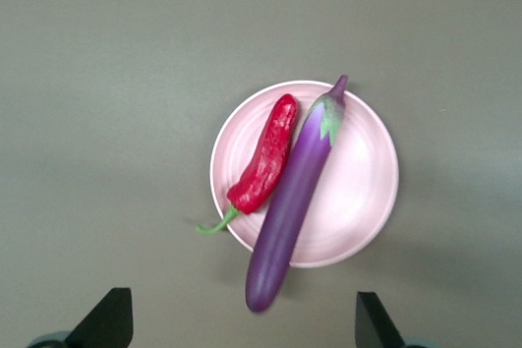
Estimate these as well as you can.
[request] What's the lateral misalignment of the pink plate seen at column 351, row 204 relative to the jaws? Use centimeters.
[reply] 10.0 to the right
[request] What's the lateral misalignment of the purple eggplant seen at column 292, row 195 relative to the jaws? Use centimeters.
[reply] 3.4 to the right
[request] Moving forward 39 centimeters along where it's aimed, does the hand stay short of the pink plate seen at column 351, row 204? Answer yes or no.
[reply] No.
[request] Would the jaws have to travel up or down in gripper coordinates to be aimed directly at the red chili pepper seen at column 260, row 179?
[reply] up
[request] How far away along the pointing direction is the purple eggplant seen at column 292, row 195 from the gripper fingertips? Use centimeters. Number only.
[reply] 21.4
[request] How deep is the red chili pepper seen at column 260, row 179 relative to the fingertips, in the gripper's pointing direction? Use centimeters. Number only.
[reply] 23.4
